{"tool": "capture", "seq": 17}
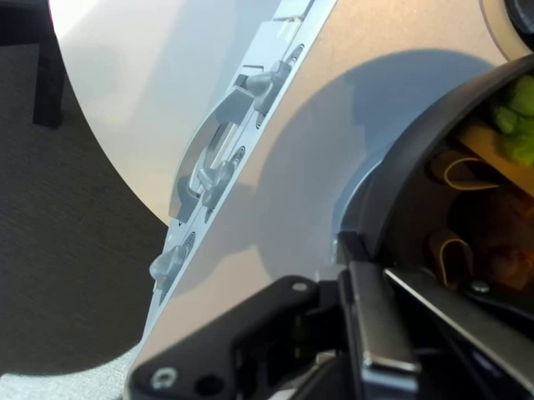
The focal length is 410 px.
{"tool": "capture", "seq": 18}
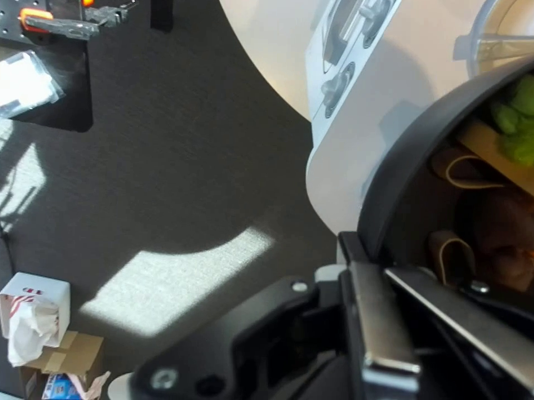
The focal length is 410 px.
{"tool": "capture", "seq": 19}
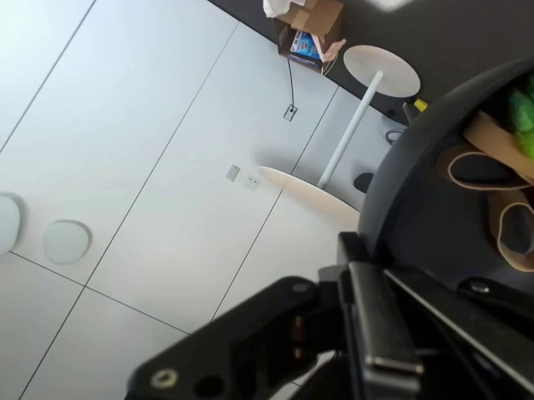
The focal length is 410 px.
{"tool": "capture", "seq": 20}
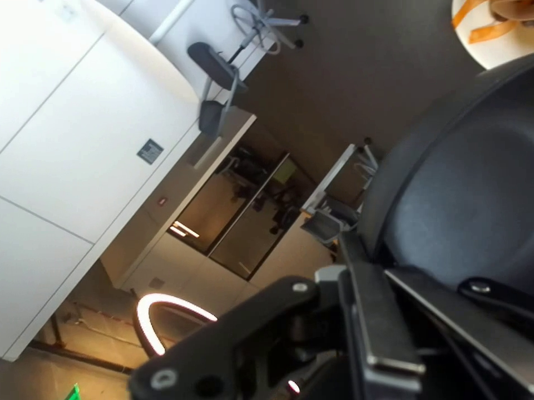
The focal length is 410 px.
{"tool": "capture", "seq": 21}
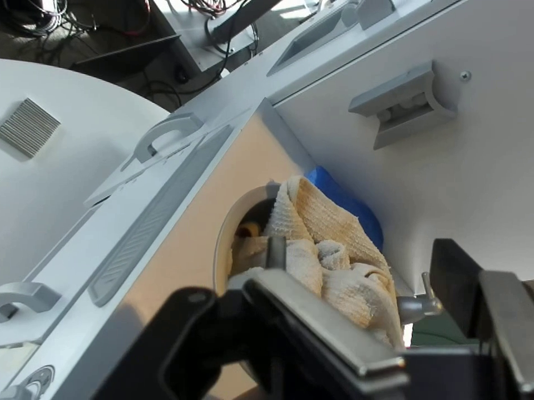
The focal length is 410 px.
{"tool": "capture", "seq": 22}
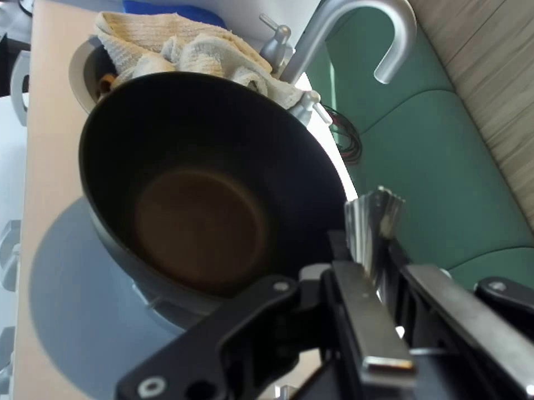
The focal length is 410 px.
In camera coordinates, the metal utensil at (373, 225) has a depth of 14.3 cm.
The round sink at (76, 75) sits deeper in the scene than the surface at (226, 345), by 27.5 cm.
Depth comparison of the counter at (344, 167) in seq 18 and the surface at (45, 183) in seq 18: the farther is the surface at (45, 183) in seq 18.
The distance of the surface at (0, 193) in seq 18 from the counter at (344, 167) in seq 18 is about 208.3 cm.
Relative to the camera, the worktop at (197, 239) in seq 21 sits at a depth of 27.1 cm.
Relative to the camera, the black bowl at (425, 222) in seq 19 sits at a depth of 19.2 cm.
